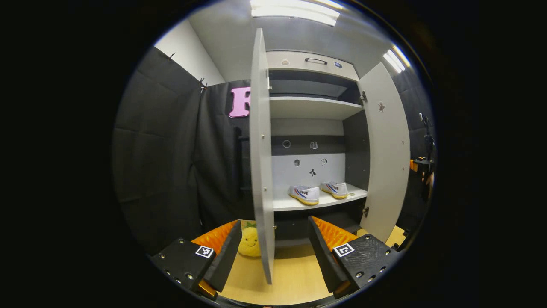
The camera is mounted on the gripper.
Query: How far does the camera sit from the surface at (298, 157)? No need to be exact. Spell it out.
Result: Seventy-two centimetres.
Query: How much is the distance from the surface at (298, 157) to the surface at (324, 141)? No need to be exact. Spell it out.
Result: Eighteen centimetres.
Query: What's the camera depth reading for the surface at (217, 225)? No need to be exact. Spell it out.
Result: One hundred fourteen centimetres.
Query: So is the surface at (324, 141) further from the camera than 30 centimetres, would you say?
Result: Yep.
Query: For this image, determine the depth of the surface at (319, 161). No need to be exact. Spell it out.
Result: Seventy-four centimetres.
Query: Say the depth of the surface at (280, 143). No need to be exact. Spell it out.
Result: Seventy centimetres.
